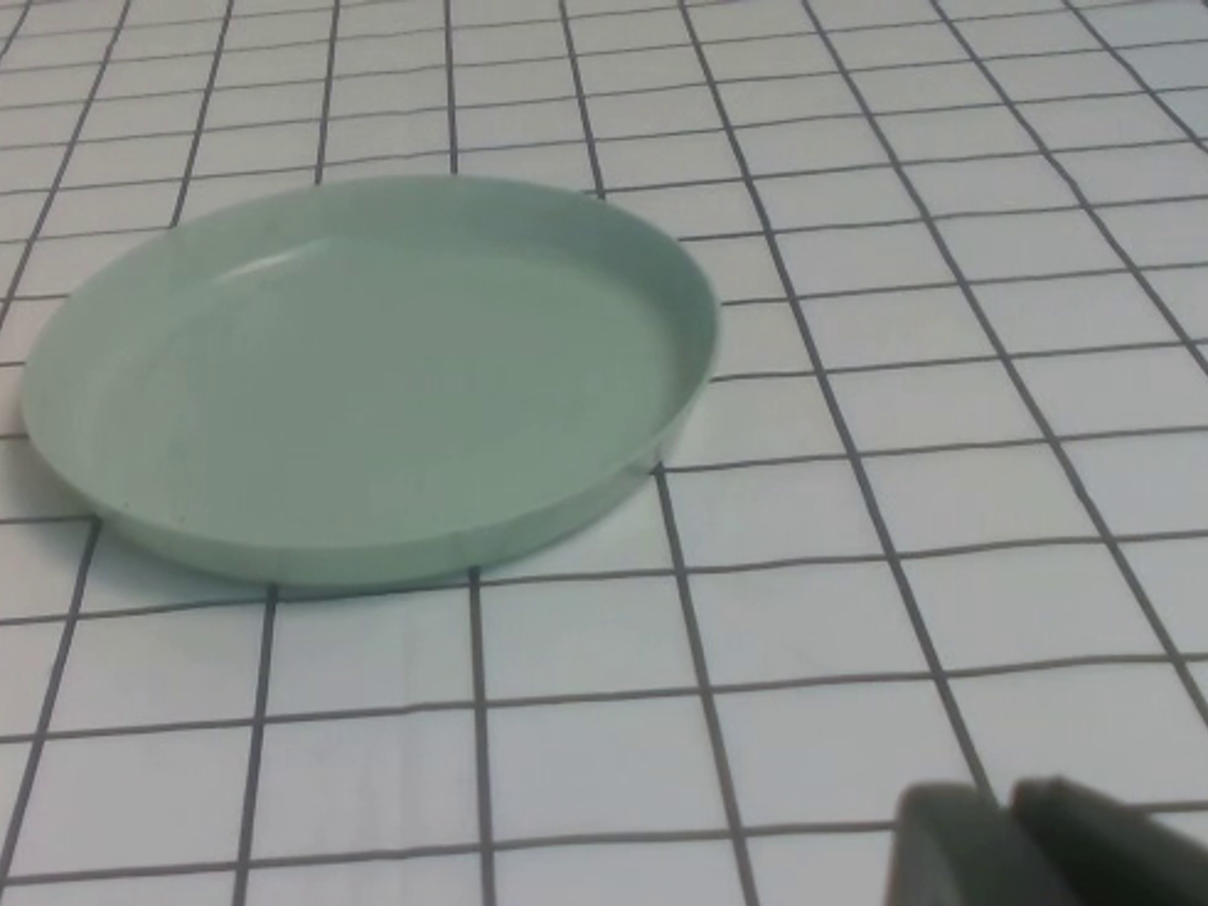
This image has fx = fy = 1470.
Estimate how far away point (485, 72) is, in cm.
61.2
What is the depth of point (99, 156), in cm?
57.6
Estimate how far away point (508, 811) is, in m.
0.293
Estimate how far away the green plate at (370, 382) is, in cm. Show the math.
Physical span ≈ 18.2 cm
Opposite edges: (25, 408), (712, 359)
Span in the image = √((712 − 25)² + (408 − 359)²) = 689 px
Distance from the camera = focal length × physical span ÷ span in the image = 1470 × 18.2 ÷ 689 = 38.8 cm
